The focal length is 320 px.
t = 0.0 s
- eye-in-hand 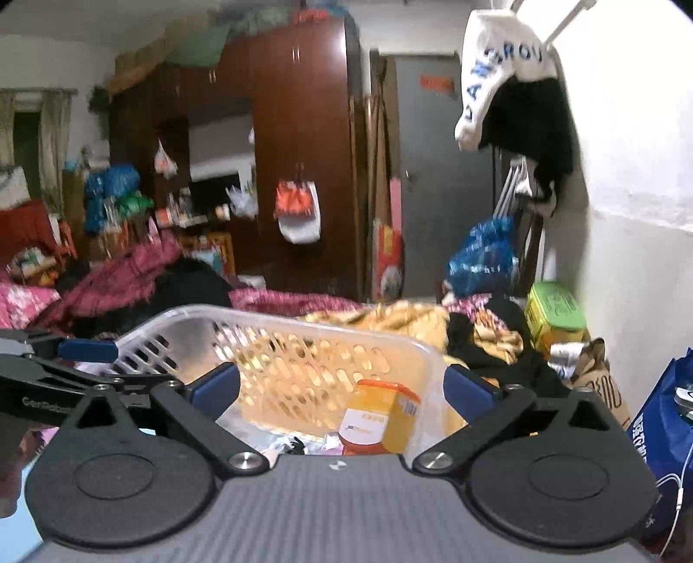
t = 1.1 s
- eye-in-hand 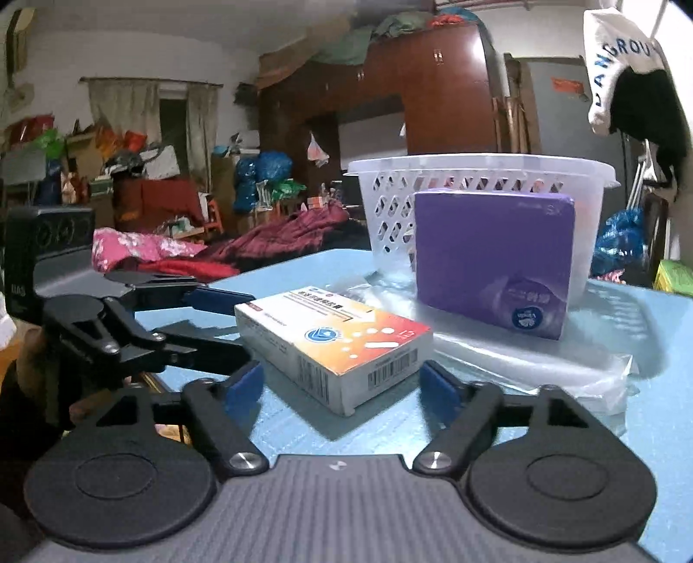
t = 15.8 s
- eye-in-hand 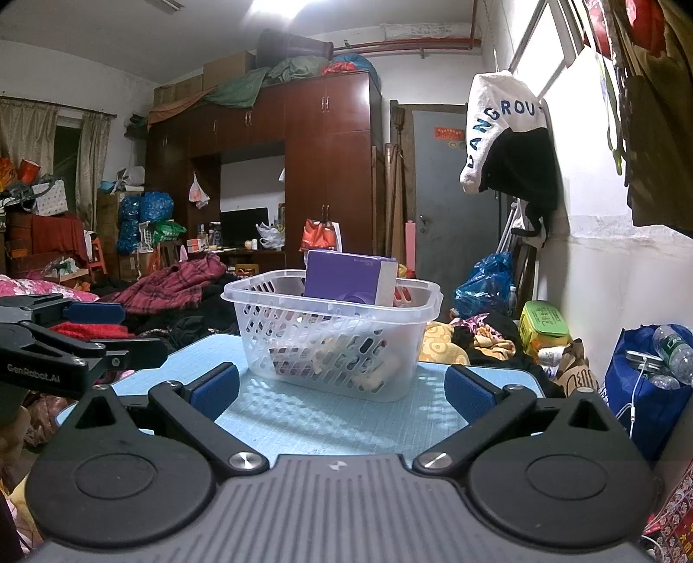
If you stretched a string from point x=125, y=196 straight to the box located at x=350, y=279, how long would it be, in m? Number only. 3.55
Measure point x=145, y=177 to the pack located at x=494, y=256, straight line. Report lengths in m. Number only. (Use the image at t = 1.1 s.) 3.16
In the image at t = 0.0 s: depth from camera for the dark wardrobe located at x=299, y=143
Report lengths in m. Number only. 2.19
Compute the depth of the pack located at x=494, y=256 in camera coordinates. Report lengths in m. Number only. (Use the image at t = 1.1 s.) 0.19
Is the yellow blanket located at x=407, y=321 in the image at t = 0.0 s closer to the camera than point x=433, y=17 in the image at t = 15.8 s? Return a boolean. true
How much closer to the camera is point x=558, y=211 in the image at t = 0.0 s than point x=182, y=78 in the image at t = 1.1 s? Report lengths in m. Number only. 1.84
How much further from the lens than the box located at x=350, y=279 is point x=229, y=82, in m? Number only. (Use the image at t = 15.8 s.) 2.15
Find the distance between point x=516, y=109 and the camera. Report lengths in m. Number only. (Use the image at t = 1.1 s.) 2.15
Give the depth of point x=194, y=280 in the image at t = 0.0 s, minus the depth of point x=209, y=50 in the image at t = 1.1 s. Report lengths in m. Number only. -1.76
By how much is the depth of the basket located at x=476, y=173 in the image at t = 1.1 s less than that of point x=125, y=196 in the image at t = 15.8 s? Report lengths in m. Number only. 2.62
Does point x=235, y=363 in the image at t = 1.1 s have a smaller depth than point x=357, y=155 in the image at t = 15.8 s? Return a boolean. true
